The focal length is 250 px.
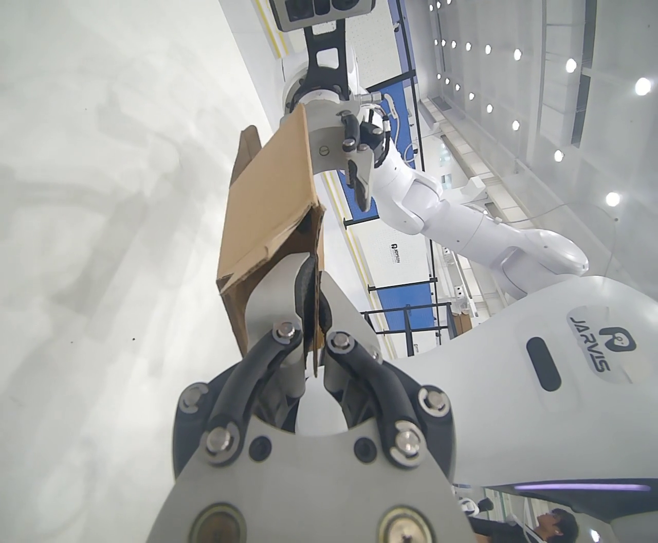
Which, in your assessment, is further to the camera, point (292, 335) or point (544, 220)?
point (544, 220)

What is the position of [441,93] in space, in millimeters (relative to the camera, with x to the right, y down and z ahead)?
(3189, -4573, 5919)

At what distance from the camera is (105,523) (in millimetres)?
176

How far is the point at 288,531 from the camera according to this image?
0.045m

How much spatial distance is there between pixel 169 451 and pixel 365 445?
0.941 feet

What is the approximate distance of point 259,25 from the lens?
2074mm

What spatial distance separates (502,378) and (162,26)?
2.163 feet

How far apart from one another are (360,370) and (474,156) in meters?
6.931

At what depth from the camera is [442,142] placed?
562.3 cm

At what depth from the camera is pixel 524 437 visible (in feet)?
0.873

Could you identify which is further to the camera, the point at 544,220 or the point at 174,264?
the point at 544,220

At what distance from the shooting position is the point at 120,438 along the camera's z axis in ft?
0.674

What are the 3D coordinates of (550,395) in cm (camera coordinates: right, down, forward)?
(27.0, 13.6, 26.1)

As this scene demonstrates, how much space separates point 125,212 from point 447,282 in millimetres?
5270

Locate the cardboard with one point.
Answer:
(268, 205)

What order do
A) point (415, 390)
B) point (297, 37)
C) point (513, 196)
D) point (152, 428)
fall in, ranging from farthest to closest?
point (513, 196) → point (297, 37) → point (152, 428) → point (415, 390)

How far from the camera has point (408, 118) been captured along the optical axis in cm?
250.4

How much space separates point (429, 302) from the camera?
376.5 cm
